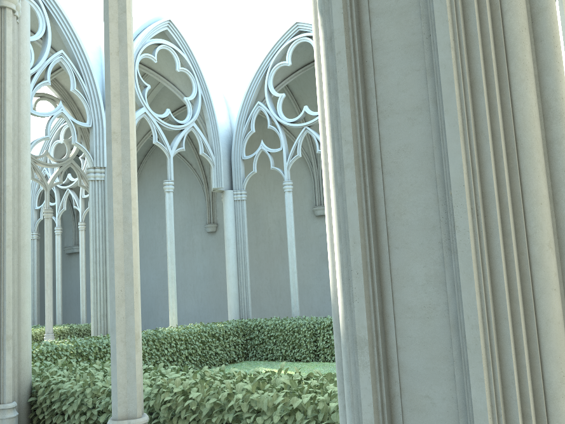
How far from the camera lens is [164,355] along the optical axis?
10.4 meters

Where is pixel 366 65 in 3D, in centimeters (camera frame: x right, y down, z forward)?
(33, -58, 225)

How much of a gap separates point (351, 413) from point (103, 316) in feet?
29.9

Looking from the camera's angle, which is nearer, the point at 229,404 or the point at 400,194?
the point at 400,194

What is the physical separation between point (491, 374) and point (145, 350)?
8914 mm

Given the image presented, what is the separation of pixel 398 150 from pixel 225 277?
1782 centimetres

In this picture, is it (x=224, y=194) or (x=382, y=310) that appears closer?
(x=382, y=310)

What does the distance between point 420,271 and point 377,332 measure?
279mm

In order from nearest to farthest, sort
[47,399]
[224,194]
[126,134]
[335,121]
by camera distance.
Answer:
[335,121] < [126,134] < [47,399] < [224,194]

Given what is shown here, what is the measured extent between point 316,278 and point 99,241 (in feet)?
27.1

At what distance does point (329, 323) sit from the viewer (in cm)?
1107

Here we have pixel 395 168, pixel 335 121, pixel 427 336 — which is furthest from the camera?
pixel 335 121

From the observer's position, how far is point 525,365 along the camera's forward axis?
1847 mm

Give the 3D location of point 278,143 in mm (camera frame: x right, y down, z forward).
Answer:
(-125, -2252, 18724)

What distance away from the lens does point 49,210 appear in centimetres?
1499

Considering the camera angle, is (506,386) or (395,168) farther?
(395,168)

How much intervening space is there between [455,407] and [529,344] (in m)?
0.33

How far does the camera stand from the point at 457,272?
1913 millimetres

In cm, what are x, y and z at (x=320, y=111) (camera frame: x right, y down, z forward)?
(18, -47, 262)

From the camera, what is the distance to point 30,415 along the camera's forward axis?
4353 millimetres

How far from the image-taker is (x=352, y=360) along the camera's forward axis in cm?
218

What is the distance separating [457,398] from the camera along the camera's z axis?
6.34 ft

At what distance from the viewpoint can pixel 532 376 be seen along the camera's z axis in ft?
6.17
